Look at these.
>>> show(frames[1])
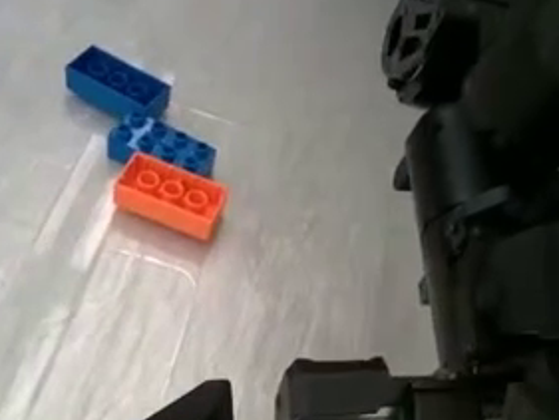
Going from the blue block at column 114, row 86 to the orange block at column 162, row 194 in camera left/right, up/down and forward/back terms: 4.1cm right, 8.1cm down and 4.1cm back.
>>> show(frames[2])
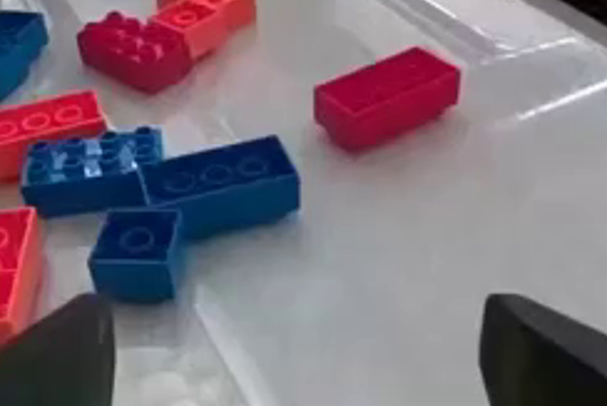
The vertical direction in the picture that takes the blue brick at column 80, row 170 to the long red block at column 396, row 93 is up.
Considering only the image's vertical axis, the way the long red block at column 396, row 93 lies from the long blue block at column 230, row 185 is up.
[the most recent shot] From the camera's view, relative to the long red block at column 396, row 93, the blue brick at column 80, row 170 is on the left.
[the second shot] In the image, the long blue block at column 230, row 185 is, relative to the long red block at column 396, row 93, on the left.
